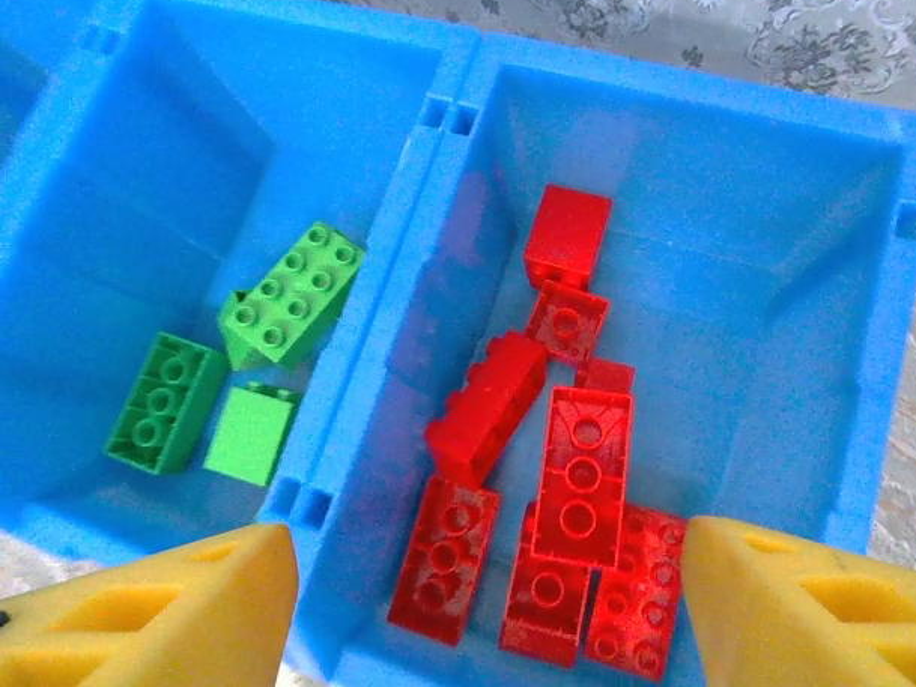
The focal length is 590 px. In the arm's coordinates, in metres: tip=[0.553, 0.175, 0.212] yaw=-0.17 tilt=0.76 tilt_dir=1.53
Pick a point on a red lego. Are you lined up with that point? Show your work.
Red lego: pixel (456, 517)
Going straight down, the gripper lands at: (533, 528)
Offset right in the image ~ -0.035 m
Offset up in the image ~ 0.004 m
Image right, in the arm's axes = (cos(yaw), sin(yaw)) = (cos(-0.17), sin(-0.17)) = (0.986, -0.169)
Image up, in the arm's axes = (-sin(yaw), cos(yaw)) = (0.169, 0.986)
Move = offset right * image right + offset up * image up = -0.035 * (0.986, -0.169) + 0.004 * (0.169, 0.986) = (-0.034, 0.010) m
Target = tip + move = (0.553, 0.175) + (-0.034, 0.010) = (0.519, 0.185) m
Length of the move = sqrt((-0.034)**2 + 0.010**2) = 0.035 m
Lined up (within 0.02 m)? 0.035 >= 0.02, so no
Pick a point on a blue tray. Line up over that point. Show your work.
Blue tray: pixel (215, 116)
Going straight down, the gripper lands at: (533, 528)
Offset right in the image ~ -0.147 m
Offset up in the image ~ 0.196 m
Image right, in the arm's axes = (cos(yaw), sin(yaw)) = (cos(-0.17), sin(-0.17)) = (0.986, -0.169)
Image up, in the arm's axes = (-sin(yaw), cos(yaw)) = (0.169, 0.986)
Move = offset right * image right + offset up * image up = -0.147 * (0.986, -0.169) + 0.196 * (0.169, 0.986) = (-0.112, 0.218) m
Target = tip + move = (0.553, 0.175) + (-0.112, 0.218) = (0.441, 0.393) m
Length of the move = sqrt((-0.112)**2 + 0.218**2) = 0.245 m
Lined up already (within 0.02 m)? 0.245 >= 0.02, so no
